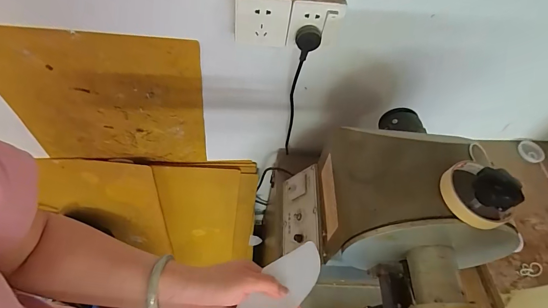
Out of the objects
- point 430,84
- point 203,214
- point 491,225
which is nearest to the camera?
point 491,225

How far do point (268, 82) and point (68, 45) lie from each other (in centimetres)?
36.5

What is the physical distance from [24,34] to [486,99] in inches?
38.65

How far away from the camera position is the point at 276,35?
52.5 centimetres

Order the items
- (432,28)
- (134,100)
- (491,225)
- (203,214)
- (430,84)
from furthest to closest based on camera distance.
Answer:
(203,214) → (430,84) → (134,100) → (432,28) → (491,225)

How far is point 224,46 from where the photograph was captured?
0.574 meters

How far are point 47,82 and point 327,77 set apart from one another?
21.66 inches

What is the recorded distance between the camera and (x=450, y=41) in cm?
63.2

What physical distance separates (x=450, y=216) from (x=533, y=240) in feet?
1.917

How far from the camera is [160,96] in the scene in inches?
26.63

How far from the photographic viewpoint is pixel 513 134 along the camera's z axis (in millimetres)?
898

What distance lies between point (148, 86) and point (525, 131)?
0.985 m

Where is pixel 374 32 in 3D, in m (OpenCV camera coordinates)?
(0.175, -0.212, 0.553)

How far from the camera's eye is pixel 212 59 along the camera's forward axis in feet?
2.003

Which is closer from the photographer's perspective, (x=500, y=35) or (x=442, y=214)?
(x=442, y=214)

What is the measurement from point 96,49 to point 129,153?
1.090 feet

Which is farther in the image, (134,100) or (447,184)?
(134,100)

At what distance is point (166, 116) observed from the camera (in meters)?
0.732

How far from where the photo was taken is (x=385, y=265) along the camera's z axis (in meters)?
0.525

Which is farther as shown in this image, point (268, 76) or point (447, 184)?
point (268, 76)

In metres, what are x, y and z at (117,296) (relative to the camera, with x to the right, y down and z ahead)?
(-0.172, 0.157, 0.355)

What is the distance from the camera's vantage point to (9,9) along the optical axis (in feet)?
1.636

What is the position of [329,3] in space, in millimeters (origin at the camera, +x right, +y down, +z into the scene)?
(83, -229, 481)
